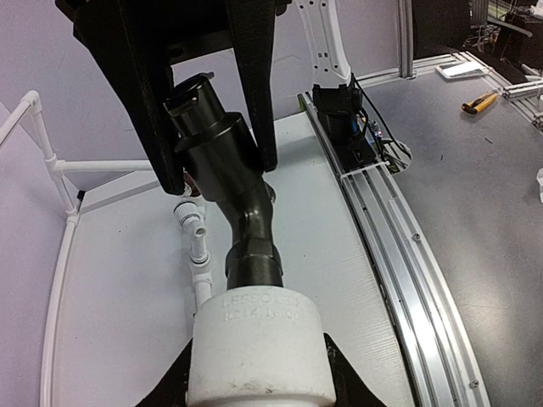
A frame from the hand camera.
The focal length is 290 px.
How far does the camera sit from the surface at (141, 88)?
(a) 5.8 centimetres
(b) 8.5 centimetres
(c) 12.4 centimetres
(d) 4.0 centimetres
b
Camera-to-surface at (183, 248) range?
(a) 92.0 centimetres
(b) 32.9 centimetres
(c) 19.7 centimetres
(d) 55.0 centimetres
d
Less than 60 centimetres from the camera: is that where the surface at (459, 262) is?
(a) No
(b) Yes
b
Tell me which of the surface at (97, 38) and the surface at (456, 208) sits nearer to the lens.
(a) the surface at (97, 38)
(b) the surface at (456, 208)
a
